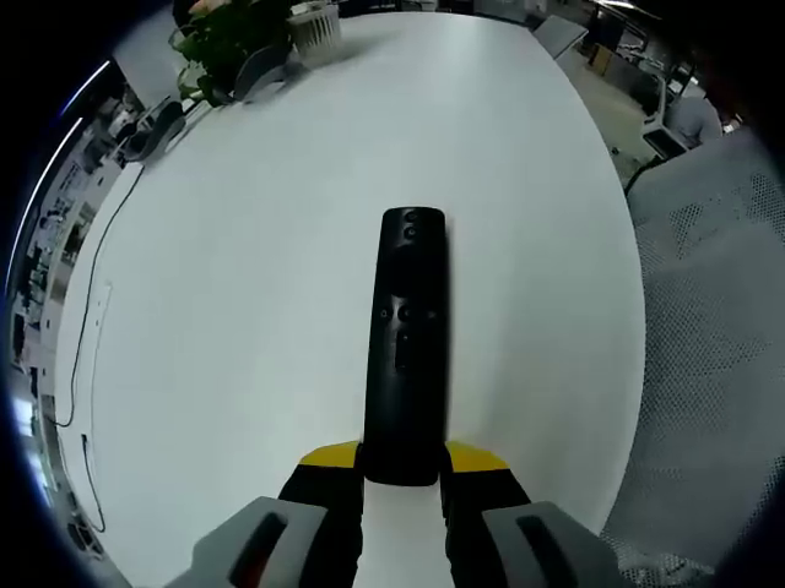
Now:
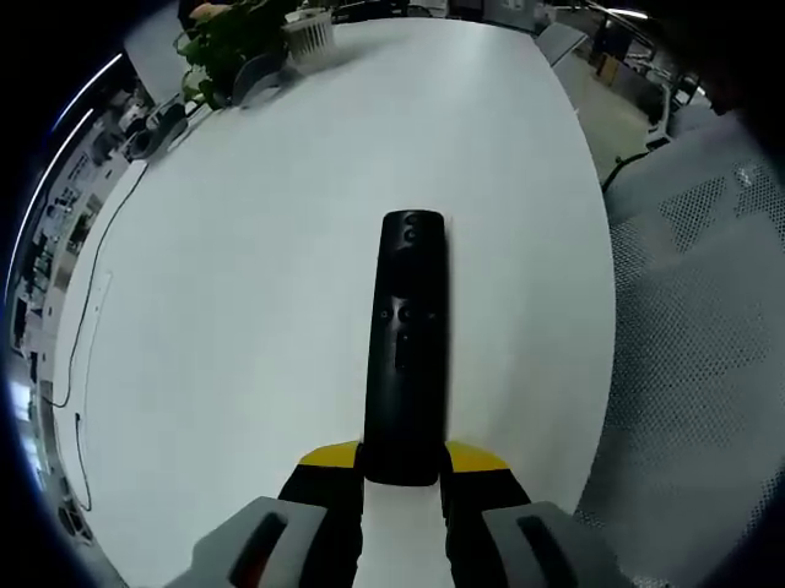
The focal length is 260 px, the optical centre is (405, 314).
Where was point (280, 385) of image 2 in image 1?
[337, 407]
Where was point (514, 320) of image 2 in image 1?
[566, 326]
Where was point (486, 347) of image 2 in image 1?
[545, 353]
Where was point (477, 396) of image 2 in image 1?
[539, 400]
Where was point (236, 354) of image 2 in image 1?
[278, 375]
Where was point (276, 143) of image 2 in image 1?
[294, 139]
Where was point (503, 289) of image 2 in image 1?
[555, 297]
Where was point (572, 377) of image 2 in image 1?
[613, 376]
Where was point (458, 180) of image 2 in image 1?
[501, 185]
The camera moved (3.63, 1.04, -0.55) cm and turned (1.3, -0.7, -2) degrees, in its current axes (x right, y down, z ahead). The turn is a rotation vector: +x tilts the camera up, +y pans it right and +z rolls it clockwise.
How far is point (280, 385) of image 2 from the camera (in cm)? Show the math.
Match in image 1: (337, 407)
Lens distortion: too large to triangulate
Estimated depth ~ 13.4 cm
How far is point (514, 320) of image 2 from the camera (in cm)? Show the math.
Match in image 1: (566, 326)
Lens distortion: too large to triangulate
Estimated depth ~ 13.9 cm
